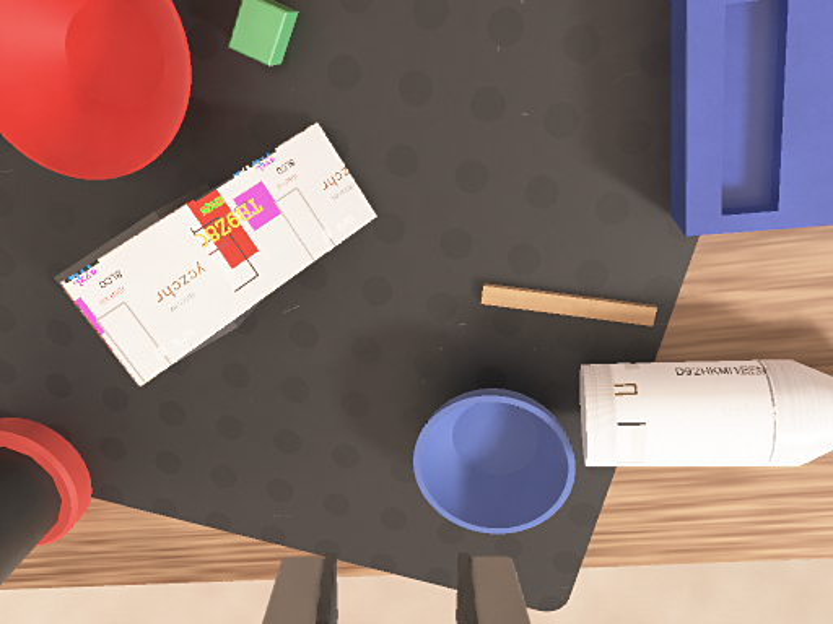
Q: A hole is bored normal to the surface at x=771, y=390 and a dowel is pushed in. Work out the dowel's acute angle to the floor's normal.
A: 52°
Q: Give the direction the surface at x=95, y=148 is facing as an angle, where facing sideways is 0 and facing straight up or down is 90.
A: 37°
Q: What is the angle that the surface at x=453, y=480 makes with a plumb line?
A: 34°
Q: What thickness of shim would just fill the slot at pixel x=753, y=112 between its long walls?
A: 1.0 inches
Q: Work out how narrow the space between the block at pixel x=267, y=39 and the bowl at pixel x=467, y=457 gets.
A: 7.8 inches
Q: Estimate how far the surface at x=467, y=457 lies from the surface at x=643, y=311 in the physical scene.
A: 5.3 inches
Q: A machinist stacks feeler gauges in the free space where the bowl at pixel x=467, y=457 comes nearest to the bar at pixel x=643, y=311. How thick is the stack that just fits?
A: 1.8 inches
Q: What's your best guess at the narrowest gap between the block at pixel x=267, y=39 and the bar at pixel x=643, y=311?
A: 6.2 inches
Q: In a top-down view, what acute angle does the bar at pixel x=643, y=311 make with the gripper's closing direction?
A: 4°
